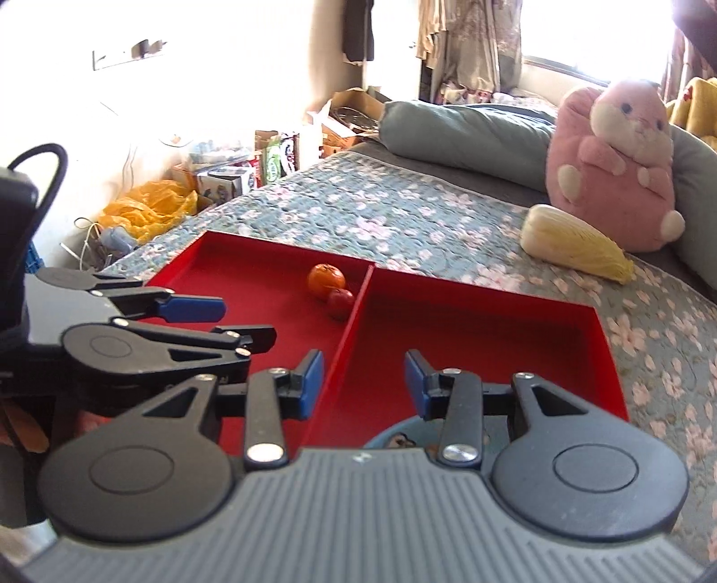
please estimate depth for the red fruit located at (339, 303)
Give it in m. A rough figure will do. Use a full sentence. In camera coordinates, the red fruit located at (339, 303) has a depth of 0.34 metres.
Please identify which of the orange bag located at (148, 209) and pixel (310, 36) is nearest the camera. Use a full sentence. Between the orange bag located at (148, 209) and pixel (310, 36), the one closer to the camera is the orange bag located at (148, 209).
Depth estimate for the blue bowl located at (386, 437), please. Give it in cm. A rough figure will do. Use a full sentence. The depth of the blue bowl located at (386, 437) is 21 centimetres.
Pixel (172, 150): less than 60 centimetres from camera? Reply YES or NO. NO
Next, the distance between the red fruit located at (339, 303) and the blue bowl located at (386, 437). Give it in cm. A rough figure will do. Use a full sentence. The red fruit located at (339, 303) and the blue bowl located at (386, 437) are 16 centimetres apart.
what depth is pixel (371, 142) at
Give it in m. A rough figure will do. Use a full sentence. The range from the camera to pixel (371, 142) is 0.86 metres.
